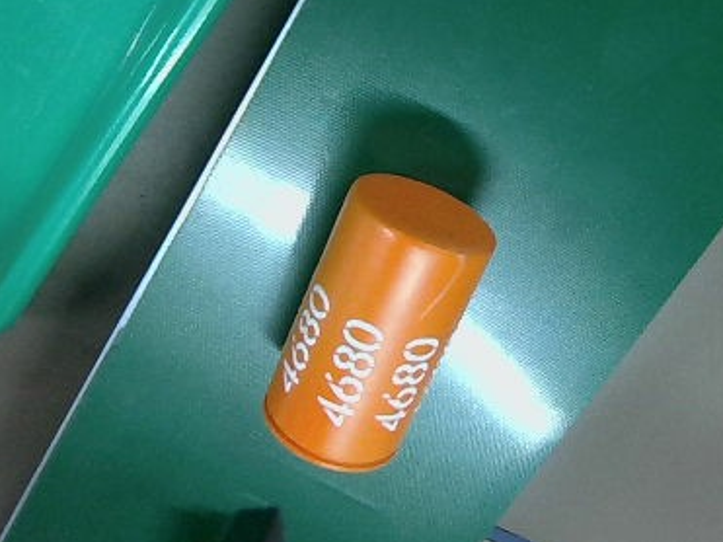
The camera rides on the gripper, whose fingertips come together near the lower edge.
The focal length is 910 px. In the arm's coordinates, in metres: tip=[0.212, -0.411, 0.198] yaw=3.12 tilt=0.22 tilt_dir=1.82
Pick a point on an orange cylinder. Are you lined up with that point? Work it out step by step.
Orange cylinder: pixel (408, 254)
Going straight down, the gripper lands at: (498, 242)
Offset right in the picture ≈ -0.027 m
Offset up in the picture ≈ 0.016 m
Picture right, in the arm's axes = (cos(yaw), sin(yaw)) = (cos(3.12), sin(3.12)) = (-1.000, 0.022)
Picture up, in the arm's axes = (-sin(yaw), cos(yaw)) = (-0.022, -1.000)
Move = offset right × picture right + offset up × picture up = -0.027 × (-1.000, 0.022) + 0.016 × (-0.022, -1.000) = (0.027, -0.017) m
Target = tip + move = (0.212, -0.411) + (0.027, -0.017) = (0.239, -0.428) m
Length of the move = √(0.027² + (-0.017)²) = 0.032 m
Lined up (within 0.02 m)? 0.032 ≥ 0.02, so no
